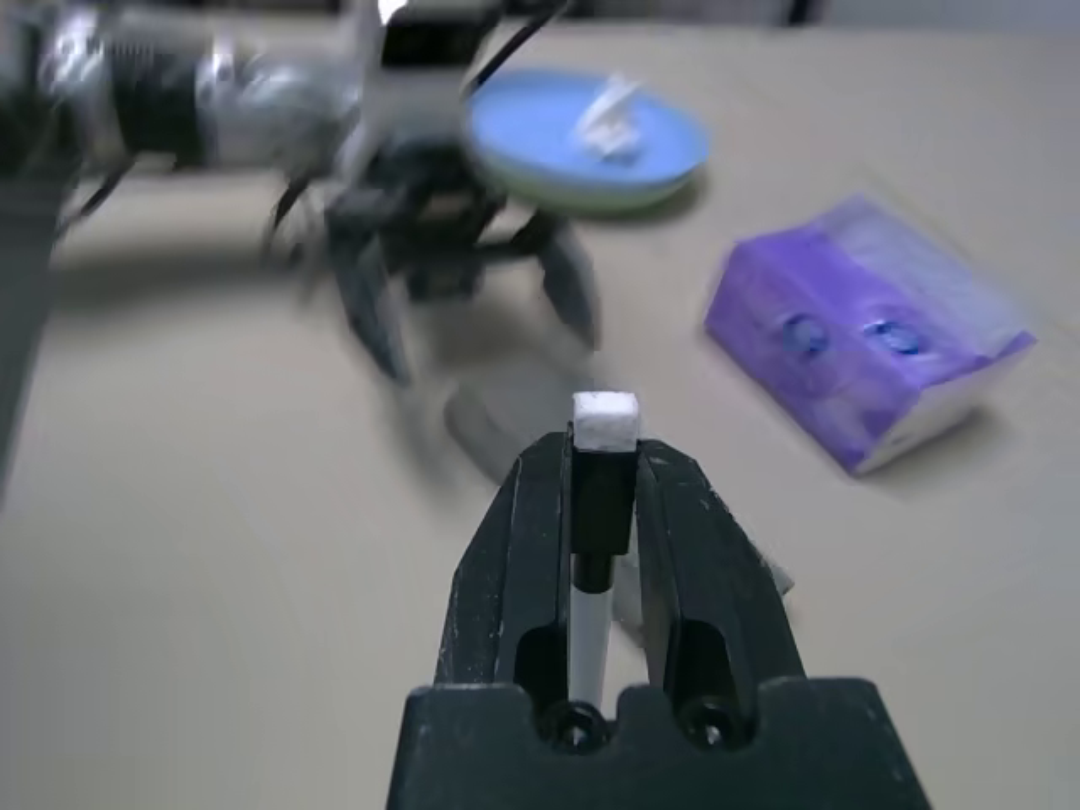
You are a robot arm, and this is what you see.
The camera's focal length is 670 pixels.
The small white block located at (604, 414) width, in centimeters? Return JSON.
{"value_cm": 1.1}
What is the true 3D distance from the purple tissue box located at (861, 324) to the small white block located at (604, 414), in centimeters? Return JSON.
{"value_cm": 23.5}
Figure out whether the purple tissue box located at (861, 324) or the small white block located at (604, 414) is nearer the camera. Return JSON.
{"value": "small white block"}
